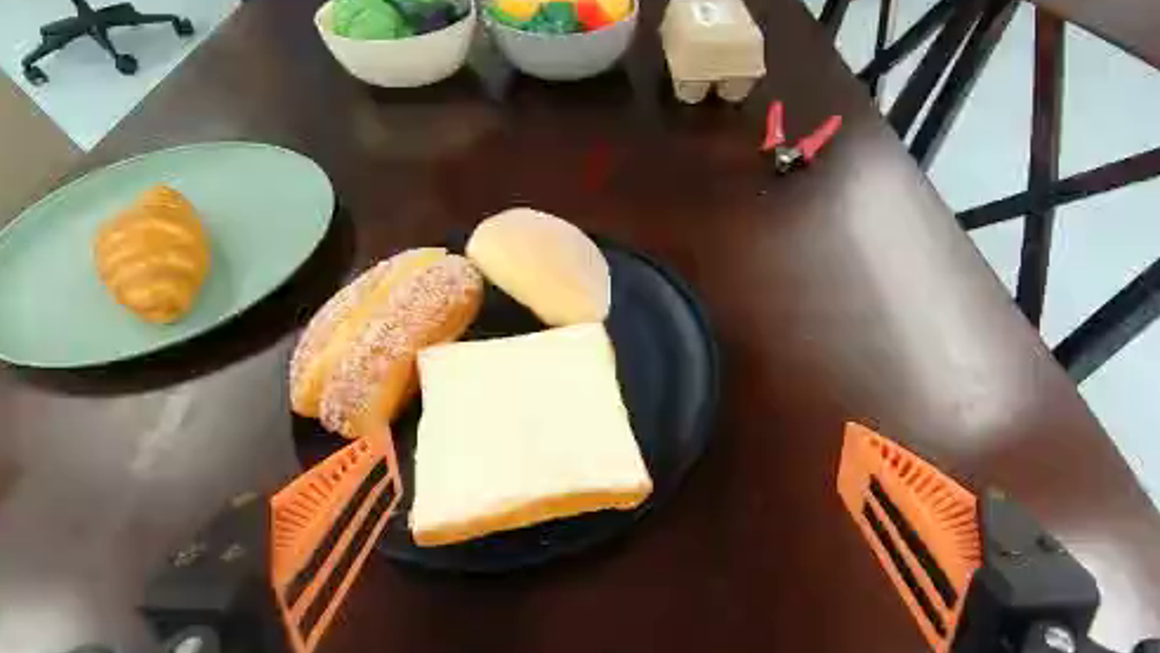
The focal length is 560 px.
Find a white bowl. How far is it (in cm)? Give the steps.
Position in the image: (411, 62)
Opposite edges: (326, 45), (471, 33)
Size in the image = sqrt((471 - 326)**2 + (45 - 33)**2) = 145 px
Real size ~ 14.9 cm
Distance = focal length * real size / size in the image = 560 * 14.9 / 145 = 57.5 cm
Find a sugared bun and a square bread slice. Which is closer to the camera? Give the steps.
Sugared bun: at (526, 251), depth ~ 35.6 cm
Square bread slice: at (526, 434), depth ~ 28.4 cm
Depths: 28.4 < 35.6
Answer: square bread slice
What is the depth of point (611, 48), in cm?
60.3
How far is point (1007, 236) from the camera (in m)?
1.603
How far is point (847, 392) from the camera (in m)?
0.359
